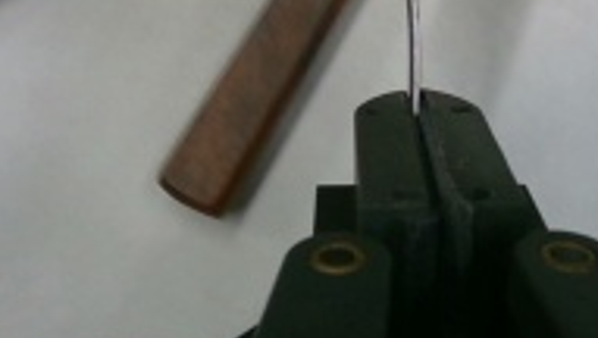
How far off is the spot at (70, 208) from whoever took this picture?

The picture puts the spot at (70, 208) at a depth of 6.0 inches.

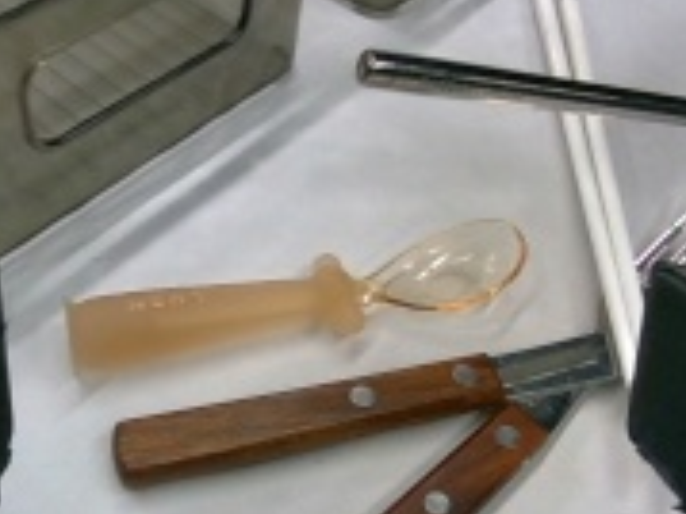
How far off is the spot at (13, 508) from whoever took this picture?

The picture puts the spot at (13, 508) at a depth of 7.4 inches.

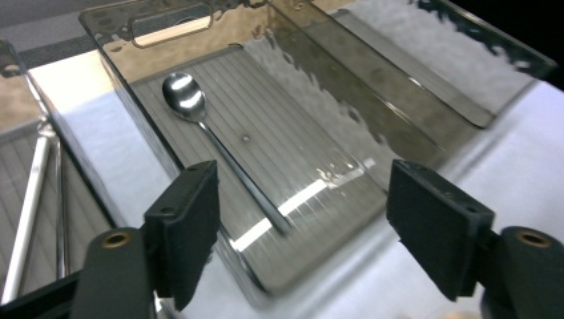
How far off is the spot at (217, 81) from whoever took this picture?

The picture puts the spot at (217, 81) at a depth of 12.2 inches.

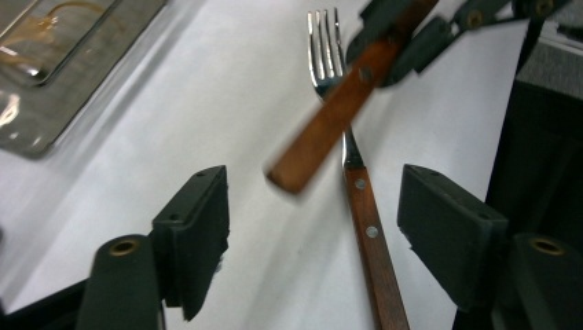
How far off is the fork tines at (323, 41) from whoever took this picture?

The picture puts the fork tines at (323, 41) at a depth of 8.2 inches.

